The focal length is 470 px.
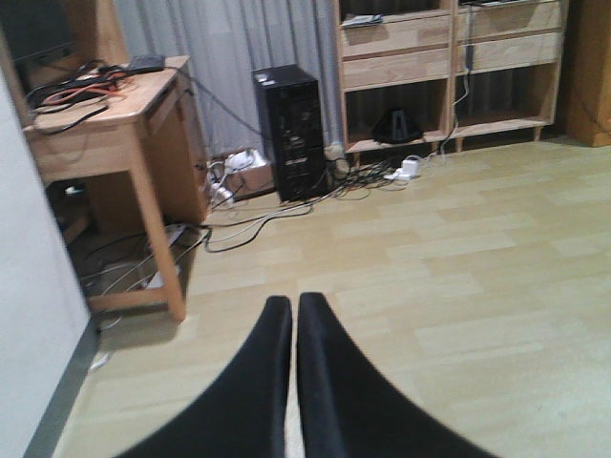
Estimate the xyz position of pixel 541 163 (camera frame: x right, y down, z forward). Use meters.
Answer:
(1.268, -0.236, 2.441)

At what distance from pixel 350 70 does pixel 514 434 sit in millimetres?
1847

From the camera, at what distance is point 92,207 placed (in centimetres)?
225.6

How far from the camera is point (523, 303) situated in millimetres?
1498

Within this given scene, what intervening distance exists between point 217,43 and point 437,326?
80.00 inches

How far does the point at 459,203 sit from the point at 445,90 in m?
0.74

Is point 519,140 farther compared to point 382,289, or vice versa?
point 519,140

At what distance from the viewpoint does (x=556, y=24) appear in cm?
241.6

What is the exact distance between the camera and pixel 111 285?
1.88 metres

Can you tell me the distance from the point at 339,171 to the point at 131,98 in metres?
1.43

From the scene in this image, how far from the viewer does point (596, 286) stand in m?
1.53

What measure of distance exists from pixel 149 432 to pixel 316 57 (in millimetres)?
2223

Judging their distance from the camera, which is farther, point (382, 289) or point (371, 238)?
point (371, 238)

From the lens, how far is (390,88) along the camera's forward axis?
2849mm

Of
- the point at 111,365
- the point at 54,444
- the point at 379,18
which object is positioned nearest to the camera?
the point at 54,444

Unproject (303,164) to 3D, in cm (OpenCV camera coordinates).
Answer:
(4.5, -22.1, 232.5)

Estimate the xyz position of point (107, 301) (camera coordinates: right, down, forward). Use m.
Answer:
(-0.622, 0.306, 1.591)

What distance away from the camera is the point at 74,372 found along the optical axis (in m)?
1.38

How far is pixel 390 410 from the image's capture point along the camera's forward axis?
7.0 centimetres

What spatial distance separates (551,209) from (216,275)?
1.43 metres

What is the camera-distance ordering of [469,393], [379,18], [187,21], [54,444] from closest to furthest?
[54,444], [469,393], [379,18], [187,21]

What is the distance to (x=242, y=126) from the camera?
293.6 cm

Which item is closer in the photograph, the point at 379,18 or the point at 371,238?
the point at 371,238
